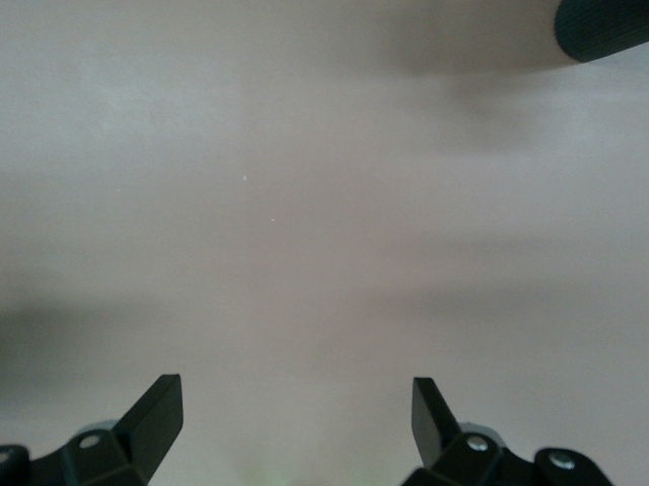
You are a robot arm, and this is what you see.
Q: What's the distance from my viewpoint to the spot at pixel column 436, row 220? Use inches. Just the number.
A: 21.7
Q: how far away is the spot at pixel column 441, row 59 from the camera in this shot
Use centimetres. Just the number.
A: 50.7
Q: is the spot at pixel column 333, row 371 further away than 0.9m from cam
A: Nope.
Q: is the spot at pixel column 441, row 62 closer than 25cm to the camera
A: Nope.
